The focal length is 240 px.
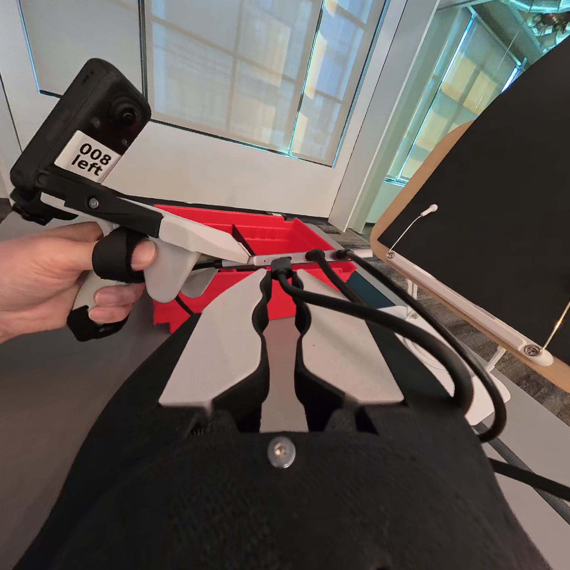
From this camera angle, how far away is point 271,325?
377 mm

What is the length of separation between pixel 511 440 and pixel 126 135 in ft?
1.80

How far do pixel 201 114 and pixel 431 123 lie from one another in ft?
11.29

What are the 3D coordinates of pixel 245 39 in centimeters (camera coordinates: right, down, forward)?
(-37.0, -227.4, 221.7)

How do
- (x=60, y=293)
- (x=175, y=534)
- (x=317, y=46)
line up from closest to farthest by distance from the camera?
(x=175, y=534), (x=60, y=293), (x=317, y=46)

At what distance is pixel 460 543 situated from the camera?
1.54 inches

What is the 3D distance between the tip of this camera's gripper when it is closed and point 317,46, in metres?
3.44

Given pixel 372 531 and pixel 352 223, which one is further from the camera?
pixel 352 223

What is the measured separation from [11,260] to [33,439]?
6.18 inches

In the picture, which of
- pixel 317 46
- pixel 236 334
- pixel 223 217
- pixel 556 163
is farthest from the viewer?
pixel 317 46

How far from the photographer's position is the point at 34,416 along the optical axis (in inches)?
8.15

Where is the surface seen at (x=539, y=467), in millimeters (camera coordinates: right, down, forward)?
(312, 223, 293)

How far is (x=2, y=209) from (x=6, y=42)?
1.12 meters

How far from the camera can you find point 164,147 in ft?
7.68

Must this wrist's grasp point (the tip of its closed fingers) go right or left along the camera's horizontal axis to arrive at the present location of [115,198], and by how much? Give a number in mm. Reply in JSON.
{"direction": "left", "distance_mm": 97}

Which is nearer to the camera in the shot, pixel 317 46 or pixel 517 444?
pixel 517 444

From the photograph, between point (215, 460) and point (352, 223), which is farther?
point (352, 223)

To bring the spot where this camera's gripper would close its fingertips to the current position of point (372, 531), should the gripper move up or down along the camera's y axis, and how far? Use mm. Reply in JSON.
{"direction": "down", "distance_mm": 48}

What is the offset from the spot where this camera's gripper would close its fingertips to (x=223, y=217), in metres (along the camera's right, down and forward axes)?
(-0.114, -0.122, 0.308)

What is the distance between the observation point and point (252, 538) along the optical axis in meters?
0.04

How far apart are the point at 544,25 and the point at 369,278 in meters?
4.42

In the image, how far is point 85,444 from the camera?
5.5 cm

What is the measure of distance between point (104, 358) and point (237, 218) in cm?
31.0

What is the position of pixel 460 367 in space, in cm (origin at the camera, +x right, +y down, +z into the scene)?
(4.6, 2.2, 6.2)

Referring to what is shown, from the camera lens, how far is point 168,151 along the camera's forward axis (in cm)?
237.2

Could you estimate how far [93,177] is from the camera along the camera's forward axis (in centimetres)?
19.7

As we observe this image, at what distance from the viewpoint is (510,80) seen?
12.691 feet
